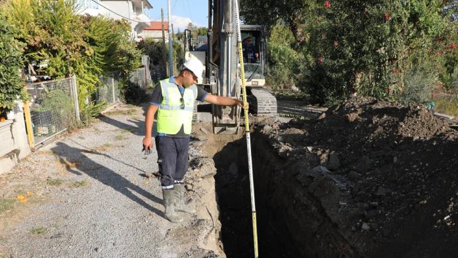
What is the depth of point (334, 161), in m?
6.609
